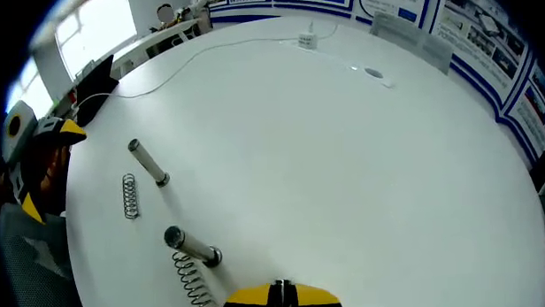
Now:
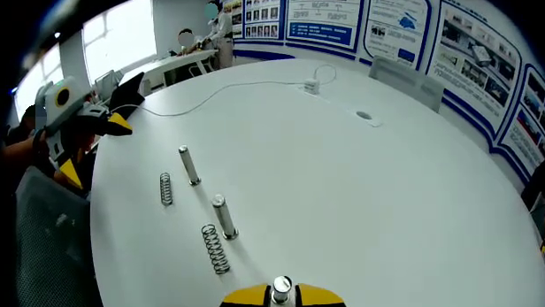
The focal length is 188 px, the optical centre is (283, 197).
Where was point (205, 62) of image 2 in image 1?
[188, 32]
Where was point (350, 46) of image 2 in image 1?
[345, 4]
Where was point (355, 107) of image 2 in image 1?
[361, 63]
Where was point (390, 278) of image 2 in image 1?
[417, 296]
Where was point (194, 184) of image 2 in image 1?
[161, 184]
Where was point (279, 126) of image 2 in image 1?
[269, 89]
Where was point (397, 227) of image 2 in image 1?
[428, 226]
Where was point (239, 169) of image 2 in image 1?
[217, 154]
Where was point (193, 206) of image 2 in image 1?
[162, 216]
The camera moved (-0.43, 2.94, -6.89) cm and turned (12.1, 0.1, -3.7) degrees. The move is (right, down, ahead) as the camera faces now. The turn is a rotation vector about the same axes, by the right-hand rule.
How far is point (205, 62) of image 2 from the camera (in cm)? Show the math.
In image 1: (188, 32)
Lens distortion: too large to triangulate
Depth ≈ 175.0 cm
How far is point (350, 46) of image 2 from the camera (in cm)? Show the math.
In image 1: (345, 4)
Lens distortion: too large to triangulate
Depth ≈ 152.1 cm
